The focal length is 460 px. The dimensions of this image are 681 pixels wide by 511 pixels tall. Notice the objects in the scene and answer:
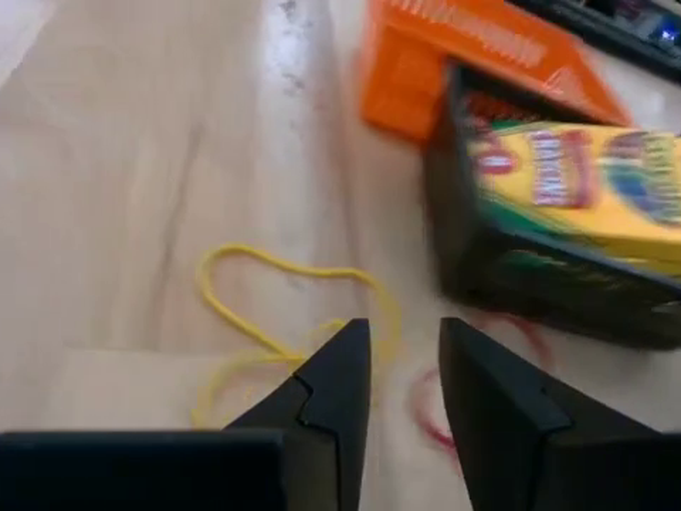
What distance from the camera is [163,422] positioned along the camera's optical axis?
4.75 inches

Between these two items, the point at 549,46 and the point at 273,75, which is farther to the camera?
the point at 549,46

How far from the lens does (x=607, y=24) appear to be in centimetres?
58.2

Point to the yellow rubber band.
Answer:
(274,325)

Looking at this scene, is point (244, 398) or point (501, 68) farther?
point (501, 68)

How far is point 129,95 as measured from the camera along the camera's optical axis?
0.194 metres

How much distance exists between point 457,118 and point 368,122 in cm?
8.2

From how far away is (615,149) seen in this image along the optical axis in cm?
19.3

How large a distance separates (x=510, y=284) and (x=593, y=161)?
7.0cm

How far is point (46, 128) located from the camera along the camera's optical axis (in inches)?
6.59

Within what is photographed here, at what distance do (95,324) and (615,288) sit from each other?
0.569 feet

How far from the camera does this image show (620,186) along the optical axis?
0.179 m

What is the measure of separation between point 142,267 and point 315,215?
71mm

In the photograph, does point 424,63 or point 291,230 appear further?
point 424,63

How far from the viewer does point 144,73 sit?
0.207 meters

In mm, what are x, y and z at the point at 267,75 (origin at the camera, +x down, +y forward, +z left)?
(-95, 243, 38)

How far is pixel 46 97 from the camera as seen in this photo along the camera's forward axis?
17.7 centimetres

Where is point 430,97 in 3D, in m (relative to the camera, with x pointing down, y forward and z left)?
(-0.079, 0.226, -0.045)
